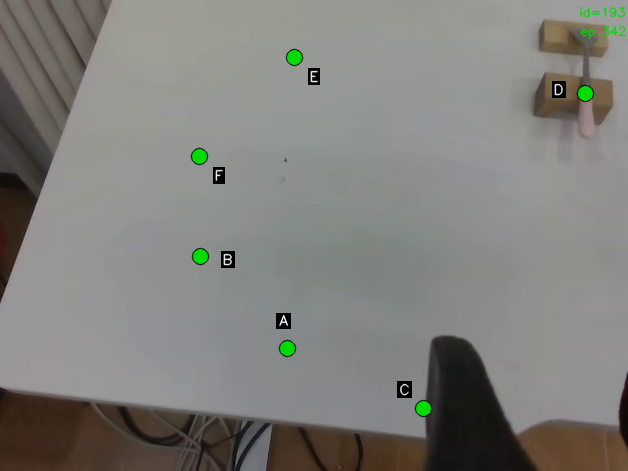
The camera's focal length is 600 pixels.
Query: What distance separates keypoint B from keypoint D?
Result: About 367mm, straight-line.
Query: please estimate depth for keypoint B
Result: 515mm.
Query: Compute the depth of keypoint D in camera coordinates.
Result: I'd estimate 537mm.
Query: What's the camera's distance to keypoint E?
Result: It's roughly 609mm from the lens.
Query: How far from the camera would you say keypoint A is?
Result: Its depth is about 478mm.
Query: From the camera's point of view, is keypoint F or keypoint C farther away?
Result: It's keypoint F.
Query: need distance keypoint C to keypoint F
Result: Close to 299mm.
